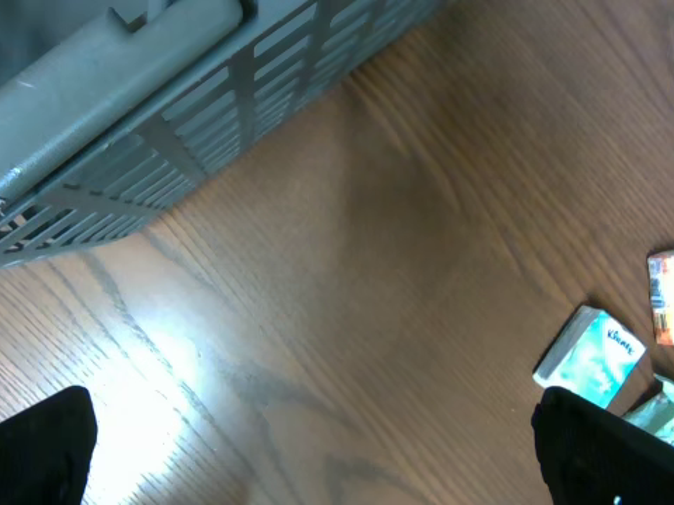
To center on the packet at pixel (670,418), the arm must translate right.
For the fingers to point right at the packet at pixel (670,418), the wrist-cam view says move down.
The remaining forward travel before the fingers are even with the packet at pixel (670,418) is 205 mm.
